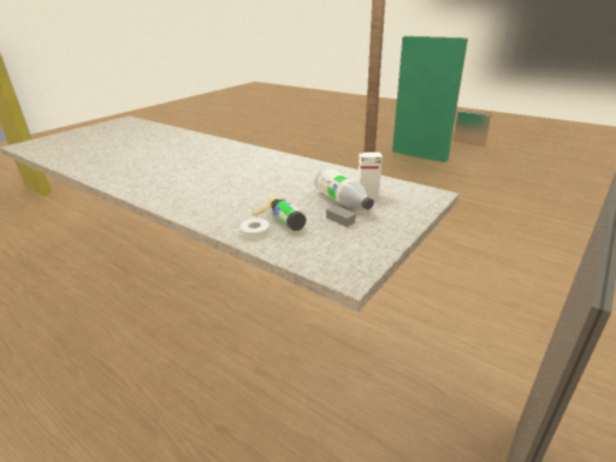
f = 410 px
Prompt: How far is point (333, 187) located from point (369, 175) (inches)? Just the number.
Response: 4.1

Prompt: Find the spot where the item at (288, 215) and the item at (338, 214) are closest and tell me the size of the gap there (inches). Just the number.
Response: 2.6

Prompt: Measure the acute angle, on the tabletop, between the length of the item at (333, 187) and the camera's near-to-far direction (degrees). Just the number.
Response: 33

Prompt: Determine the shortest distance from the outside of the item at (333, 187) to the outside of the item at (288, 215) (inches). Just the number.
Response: 4.7

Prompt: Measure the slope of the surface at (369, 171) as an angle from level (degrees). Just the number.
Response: 90

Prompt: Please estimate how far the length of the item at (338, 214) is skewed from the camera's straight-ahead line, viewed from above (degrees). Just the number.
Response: 44

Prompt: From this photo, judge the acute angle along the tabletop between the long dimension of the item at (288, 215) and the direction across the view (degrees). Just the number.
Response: 59

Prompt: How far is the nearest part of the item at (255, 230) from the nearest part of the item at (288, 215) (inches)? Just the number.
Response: 1.3

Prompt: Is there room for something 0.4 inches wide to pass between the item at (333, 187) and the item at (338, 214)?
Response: Yes.

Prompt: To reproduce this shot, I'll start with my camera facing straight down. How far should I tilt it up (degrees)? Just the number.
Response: 60

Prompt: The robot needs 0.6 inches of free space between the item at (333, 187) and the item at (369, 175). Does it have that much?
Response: No.

